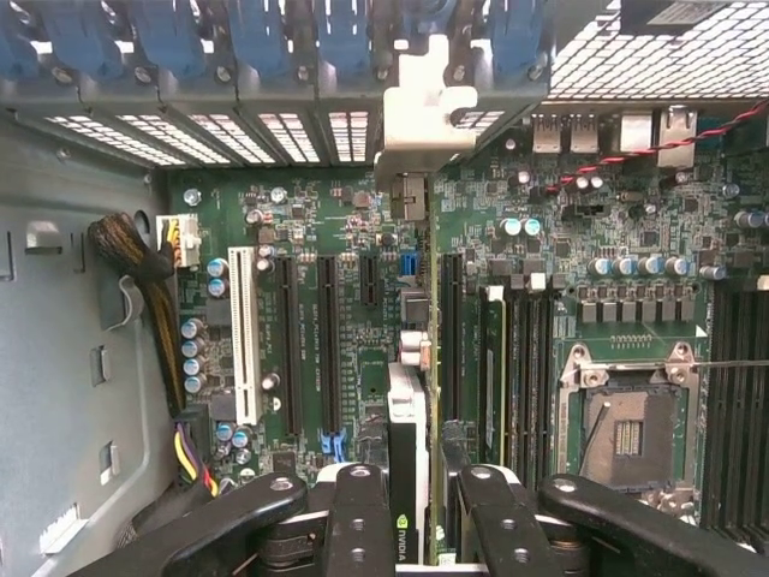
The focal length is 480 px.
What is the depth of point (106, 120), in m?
0.14
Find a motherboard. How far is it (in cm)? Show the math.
Position in the image: (572, 289)
Edges: (178, 292), (712, 329)
Size in the image = √((712 - 178)² + (329 - 292)²) = 535 px
Real size ≈ 27.7 cm
Depth = focal length · real size / size in the image = 480 · 27.7 / 535 = 24.9 cm
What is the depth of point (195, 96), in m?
0.12
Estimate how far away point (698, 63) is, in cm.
15.8
